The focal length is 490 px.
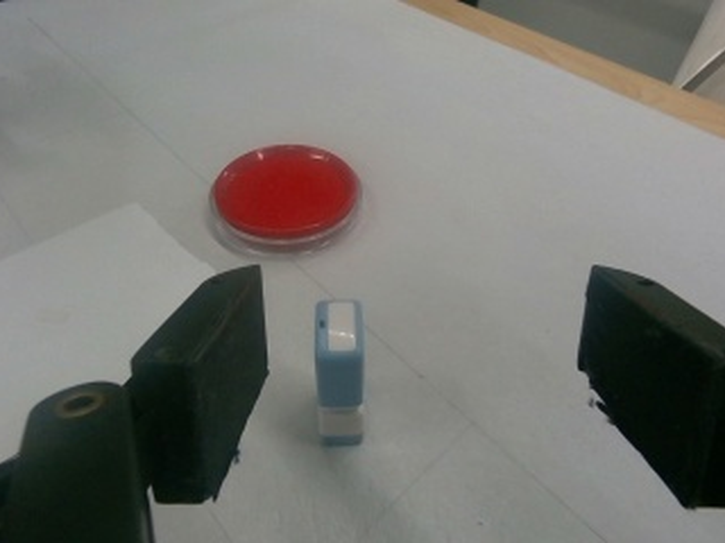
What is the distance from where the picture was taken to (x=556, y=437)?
188 mm

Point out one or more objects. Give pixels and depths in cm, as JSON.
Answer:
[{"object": "round red dish", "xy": [288, 197], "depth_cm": 26.2}, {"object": "small blue-and-white block", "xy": [338, 369], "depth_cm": 14.7}]

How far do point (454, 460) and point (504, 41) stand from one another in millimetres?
428

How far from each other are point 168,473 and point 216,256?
18.8 cm

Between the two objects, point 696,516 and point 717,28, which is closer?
point 696,516

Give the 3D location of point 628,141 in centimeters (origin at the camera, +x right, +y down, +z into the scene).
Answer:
(18.3, -9.0, 33.0)

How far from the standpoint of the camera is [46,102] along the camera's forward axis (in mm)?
343

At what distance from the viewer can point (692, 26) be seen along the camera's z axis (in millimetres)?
1352

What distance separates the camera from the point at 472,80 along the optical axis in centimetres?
38.2

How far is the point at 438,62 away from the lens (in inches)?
15.82

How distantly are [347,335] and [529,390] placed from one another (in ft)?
0.318

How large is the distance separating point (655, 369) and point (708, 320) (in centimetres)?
1.1

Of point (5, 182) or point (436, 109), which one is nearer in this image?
point (5, 182)

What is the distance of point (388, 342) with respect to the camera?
0.709 ft

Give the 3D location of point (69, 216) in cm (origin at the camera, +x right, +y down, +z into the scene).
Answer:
(-15.6, -3.0, 26.7)

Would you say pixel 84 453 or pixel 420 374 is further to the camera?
pixel 420 374

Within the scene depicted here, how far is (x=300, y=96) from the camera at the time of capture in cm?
35.8

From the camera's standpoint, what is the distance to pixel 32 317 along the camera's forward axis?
222mm
